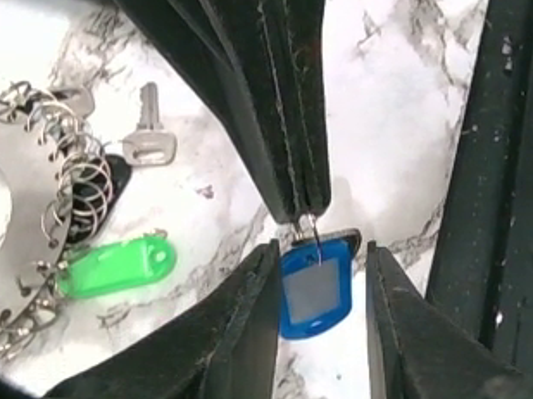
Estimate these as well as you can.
For the blue key at x=316, y=289 to get to the green key at x=118, y=268, it must be dragged across the image to the left.
The silver key at x=149, y=128 lies, in relation to the blue key at x=316, y=289, on the left side of it in the image.
For the green key at x=118, y=268 versus the silver key at x=149, y=128 in the camera frame, the vertical direction is down.
Sliding the silver key at x=149, y=128 over to the blue key at x=316, y=289 would move it in the image in this vertical direction: down.
